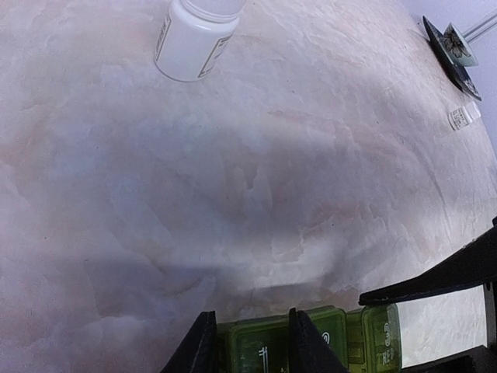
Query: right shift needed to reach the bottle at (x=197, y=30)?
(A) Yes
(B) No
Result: (B) No
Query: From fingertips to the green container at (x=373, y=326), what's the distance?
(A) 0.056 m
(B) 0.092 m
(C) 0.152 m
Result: (A) 0.056 m
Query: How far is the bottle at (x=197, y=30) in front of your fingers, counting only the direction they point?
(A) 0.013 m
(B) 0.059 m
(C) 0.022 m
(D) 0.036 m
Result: (B) 0.059 m
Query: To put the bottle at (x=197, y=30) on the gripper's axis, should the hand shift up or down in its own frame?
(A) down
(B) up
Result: (B) up
